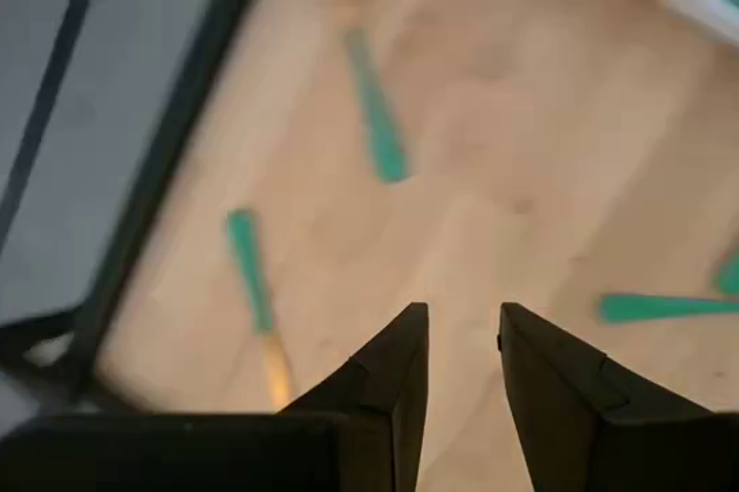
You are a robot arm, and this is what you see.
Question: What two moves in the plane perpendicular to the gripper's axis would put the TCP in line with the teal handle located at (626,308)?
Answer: Go 0.123 meters to the right and 0.083 meters down.

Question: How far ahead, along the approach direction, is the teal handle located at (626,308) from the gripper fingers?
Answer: It's 0.170 meters.

